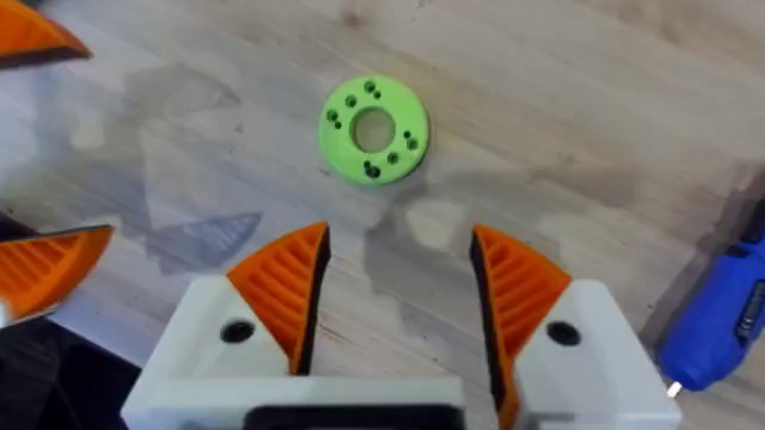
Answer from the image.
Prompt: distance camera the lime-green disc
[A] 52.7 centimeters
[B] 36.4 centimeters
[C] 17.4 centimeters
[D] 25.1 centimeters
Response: [B]

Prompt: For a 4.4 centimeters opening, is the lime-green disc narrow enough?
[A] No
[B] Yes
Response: [A]

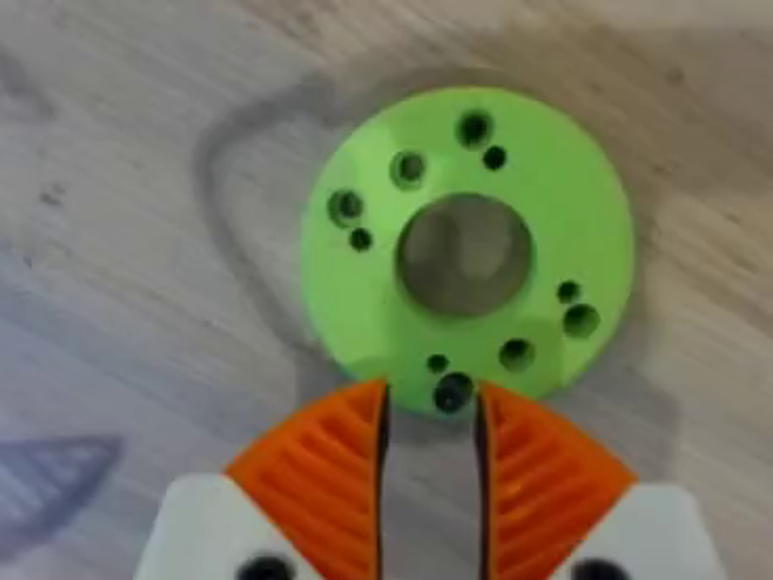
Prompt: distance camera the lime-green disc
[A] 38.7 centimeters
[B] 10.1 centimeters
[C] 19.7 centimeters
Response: [C]

